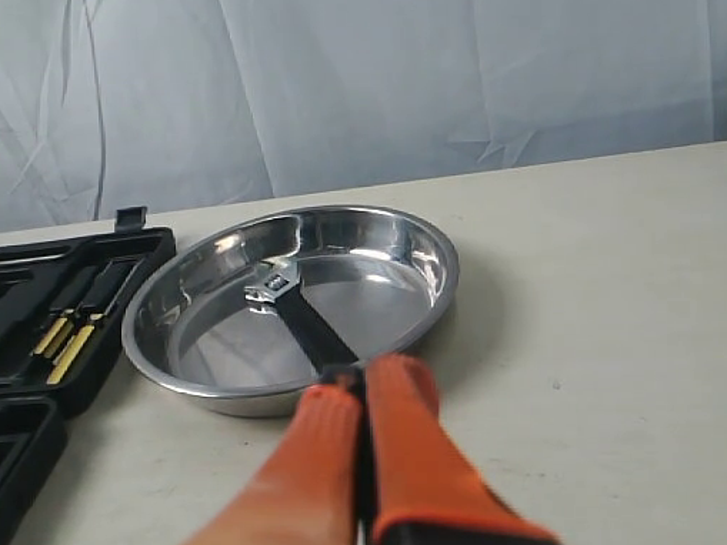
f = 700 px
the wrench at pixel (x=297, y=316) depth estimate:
20.3 inches
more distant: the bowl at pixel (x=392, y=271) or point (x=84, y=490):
the bowl at pixel (x=392, y=271)
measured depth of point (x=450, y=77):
27.5 inches
